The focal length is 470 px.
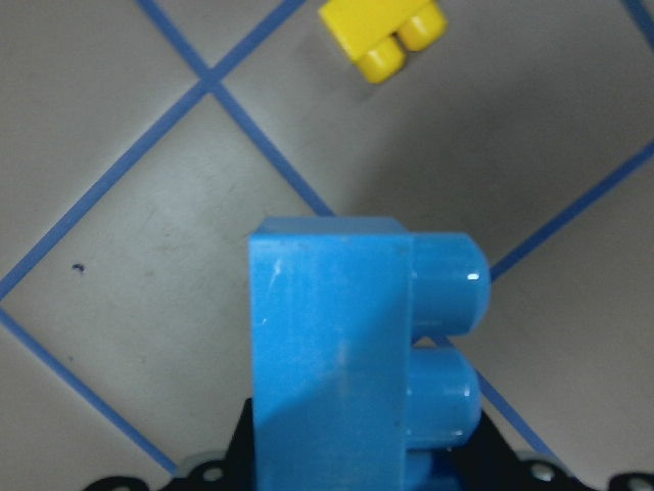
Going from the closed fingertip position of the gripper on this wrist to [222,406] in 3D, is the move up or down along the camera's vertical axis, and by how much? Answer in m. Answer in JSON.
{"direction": "down", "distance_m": 0.071}

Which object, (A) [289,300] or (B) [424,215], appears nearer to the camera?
(A) [289,300]

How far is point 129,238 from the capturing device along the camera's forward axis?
1.152 feet

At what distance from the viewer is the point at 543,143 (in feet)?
1.092

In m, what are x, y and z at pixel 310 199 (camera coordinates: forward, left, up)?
(0.344, 0.014, 0.034)

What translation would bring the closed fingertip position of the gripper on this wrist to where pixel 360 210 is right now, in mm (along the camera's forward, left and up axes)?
(185, -10, 85)

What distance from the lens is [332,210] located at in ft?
1.133

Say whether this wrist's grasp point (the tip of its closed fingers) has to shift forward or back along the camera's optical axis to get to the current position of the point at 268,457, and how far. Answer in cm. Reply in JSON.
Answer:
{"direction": "back", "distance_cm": 4.1}

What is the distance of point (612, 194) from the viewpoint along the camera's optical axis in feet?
1.120

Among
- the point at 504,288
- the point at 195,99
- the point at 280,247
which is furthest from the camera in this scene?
the point at 504,288

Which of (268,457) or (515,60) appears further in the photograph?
(515,60)

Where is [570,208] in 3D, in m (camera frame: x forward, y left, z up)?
(0.344, -0.175, 0.029)

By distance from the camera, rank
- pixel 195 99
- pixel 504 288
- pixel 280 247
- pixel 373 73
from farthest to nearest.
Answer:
pixel 504 288 → pixel 195 99 → pixel 373 73 → pixel 280 247

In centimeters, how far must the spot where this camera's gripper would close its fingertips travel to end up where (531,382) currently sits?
26.9

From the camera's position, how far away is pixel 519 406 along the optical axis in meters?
0.384

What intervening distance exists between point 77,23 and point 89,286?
0.186 m

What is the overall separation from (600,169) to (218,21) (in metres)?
0.284

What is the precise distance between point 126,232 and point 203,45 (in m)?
0.145

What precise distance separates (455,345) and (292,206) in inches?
6.51

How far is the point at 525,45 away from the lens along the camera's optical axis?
1.039 ft

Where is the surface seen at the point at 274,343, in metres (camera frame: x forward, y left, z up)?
(0.111, 0.013, -0.022)

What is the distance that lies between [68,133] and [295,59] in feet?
0.550

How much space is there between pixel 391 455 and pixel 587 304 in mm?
303

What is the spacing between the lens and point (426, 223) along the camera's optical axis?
1.139 feet

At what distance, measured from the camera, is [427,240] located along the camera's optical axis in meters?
0.121

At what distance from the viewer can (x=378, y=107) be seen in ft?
1.074

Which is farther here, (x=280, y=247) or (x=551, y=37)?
(x=551, y=37)
